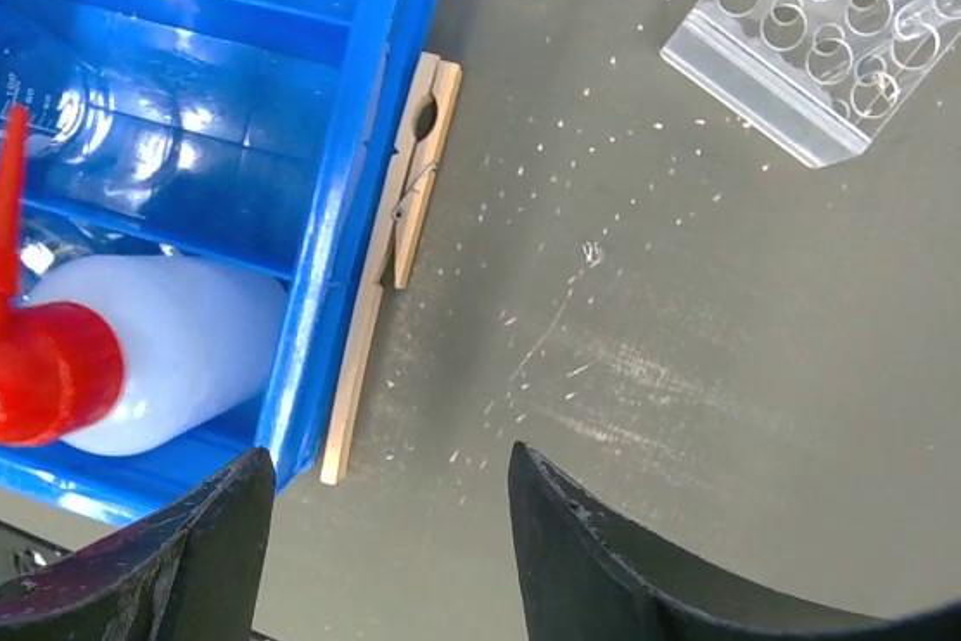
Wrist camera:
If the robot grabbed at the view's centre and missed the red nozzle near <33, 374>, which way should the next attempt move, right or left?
left
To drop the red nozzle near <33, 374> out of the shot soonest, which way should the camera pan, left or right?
right
